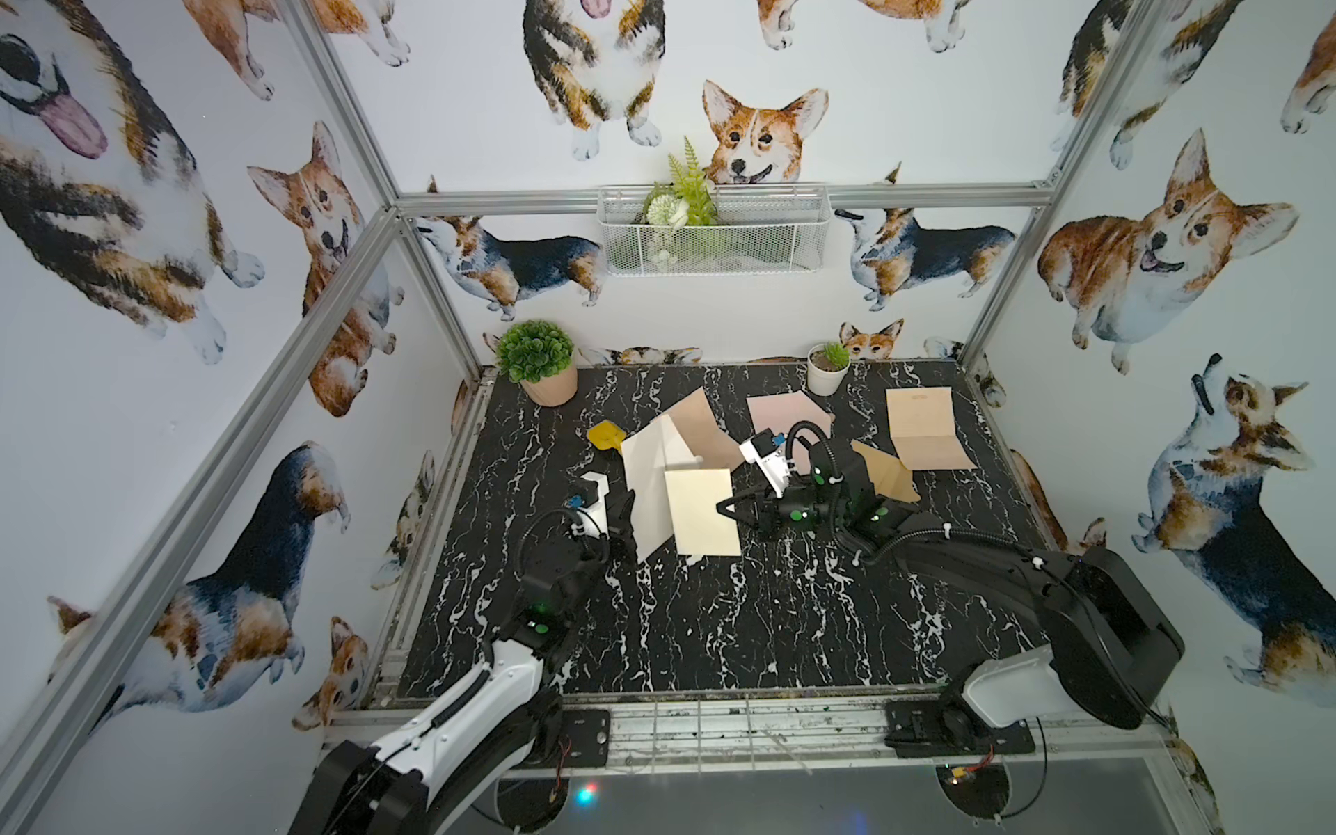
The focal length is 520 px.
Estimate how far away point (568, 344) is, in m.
1.084
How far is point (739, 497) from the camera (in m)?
0.773
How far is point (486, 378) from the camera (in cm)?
125.2
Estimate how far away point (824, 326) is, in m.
1.217
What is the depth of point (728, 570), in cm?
92.0
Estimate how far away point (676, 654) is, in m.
0.831
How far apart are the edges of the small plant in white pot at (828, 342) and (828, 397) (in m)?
0.134
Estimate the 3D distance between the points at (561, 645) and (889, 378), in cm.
92.3
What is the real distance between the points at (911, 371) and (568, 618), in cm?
95.8
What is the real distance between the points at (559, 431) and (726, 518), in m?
0.505
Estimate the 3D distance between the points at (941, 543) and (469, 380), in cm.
109.3
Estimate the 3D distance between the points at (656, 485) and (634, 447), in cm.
9.1
